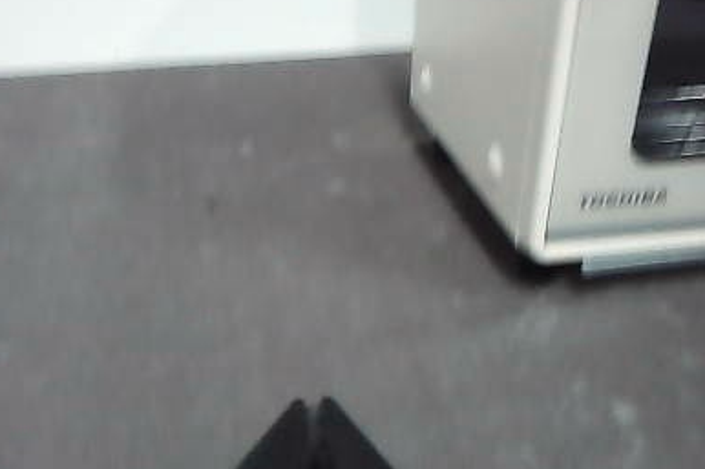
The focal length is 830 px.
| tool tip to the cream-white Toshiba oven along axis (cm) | 23.5 |
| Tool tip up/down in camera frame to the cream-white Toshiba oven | up |
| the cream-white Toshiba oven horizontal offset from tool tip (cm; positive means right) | +13.5 |
